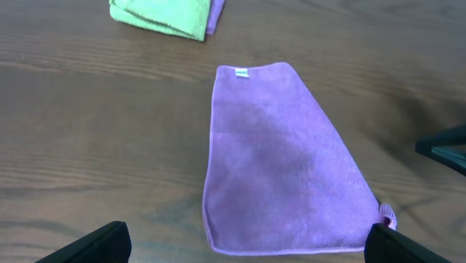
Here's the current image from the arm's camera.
Q1. Which do the jaws come closer to, the lime-green cloth at pixel (173, 17) or the purple cloth at pixel (289, 203)?
A1. The purple cloth.

